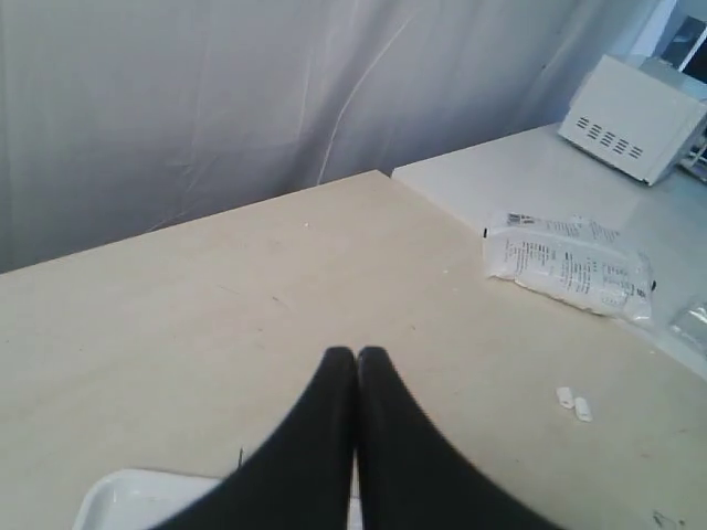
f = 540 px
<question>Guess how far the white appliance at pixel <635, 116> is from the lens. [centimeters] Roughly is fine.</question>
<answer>142 cm</answer>
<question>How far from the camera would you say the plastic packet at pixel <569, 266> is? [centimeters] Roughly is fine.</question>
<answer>87 cm</answer>
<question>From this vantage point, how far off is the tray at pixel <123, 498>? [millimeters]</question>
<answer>429 mm</answer>
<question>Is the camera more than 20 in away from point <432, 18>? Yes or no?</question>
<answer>yes</answer>
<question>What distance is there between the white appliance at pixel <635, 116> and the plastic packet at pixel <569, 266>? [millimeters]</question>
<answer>769 mm</answer>
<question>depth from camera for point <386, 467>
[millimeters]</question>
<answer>72 mm</answer>
